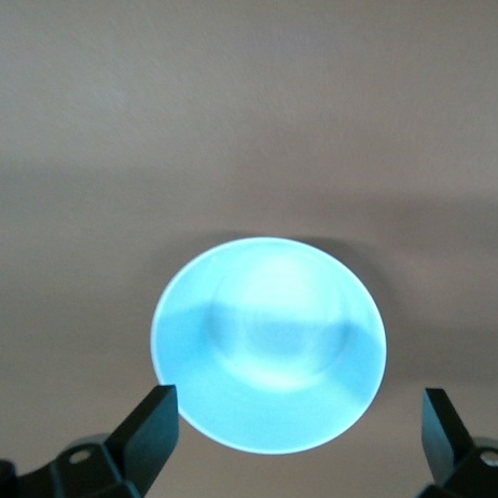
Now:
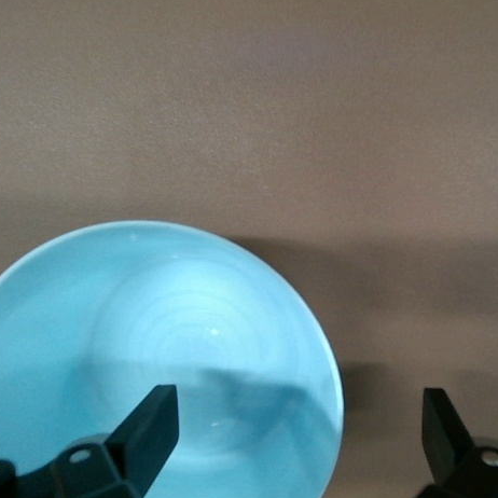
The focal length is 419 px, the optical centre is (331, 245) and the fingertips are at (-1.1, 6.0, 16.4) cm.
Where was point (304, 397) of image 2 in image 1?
[358, 331]
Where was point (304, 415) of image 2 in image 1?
[360, 342]
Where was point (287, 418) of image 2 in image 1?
[346, 345]
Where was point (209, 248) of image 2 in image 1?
[289, 247]
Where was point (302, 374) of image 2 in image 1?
[356, 316]
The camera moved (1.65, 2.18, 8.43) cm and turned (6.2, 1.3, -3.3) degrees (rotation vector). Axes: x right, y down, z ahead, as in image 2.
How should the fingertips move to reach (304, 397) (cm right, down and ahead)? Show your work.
Match in image 1: (358, 331)
Lens distortion: small
Without the rotation = (358, 331) rotated by (-6.2, -1.3, 3.3) degrees = (343, 381)
Parallax in x = 343 − 304 = 39 px
Pixels from centre = 343 − 331 = 12 px
Depth = (focal length × move right − pixels from centre × move ahead) ÷ parallax = (419 × 1.65 − 12 × 8.43) ÷ 39 = (691.35 − 101.16) ÷ 39 = 590.19 ÷ 39 = 15.1 cm
Right of the camera = (x − centre x) × depth ÷ focal length = (304 − 331) × 15.1 ÷ 419 = -1.0 cm
Down from the camera = (y − centre y) × depth ÷ focal length = (397 − 245) × 15.1 ÷ 419 = 5.5 cm
From the fingertips = (right, down, depth) − fingertips = (-1.0, 5.5, 15.1) − (-1.1, 6.0, 16.4) = (0.1, -0.5, -1.3) cm
Between the fingers? yes
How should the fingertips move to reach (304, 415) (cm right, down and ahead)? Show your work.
Match in image 1: (360, 342)
Lens distortion: small
Without the rotation = (360, 342) rotated by (-6.2, -1.3, 3.3) degrees = (344, 392)
Parallax in x = 344 − 304 = 40 px
Pixels from centre = 344 − 331 = 13 px
Depth = (focal length × move right − pixels from centre × move ahead) ÷ parallax = (419 × 1.65 − 13 × 8.43) ÷ 40 = (691.35 − 109.59) ÷ 40 = 581.76 ÷ 40 = 14.5 cm
Right of the camera = (x − centre x) × depth ÷ focal length = (304 − 331) × 14.5 ÷ 419 = -0.9 cm
Down from the camera = (y − centre y) × depth ÷ focal length = (415 − 245) × 14.5 ÷ 419 = 5.9 cm
From the fingertips = (right, down, depth) − fingertips = (-0.9, 5.9, 14.5) − (-1.1, 6.0, 16.4) = (0.2, -0.1, -1.9) cm
Between the fingers? yes
